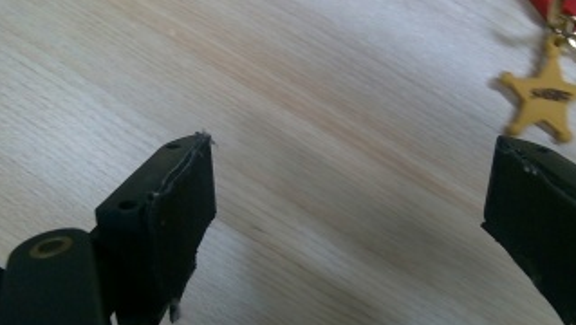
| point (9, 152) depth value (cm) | 13.6 |
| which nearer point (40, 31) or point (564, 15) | point (564, 15) |
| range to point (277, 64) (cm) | 12.7 |
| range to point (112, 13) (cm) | 13.3 |
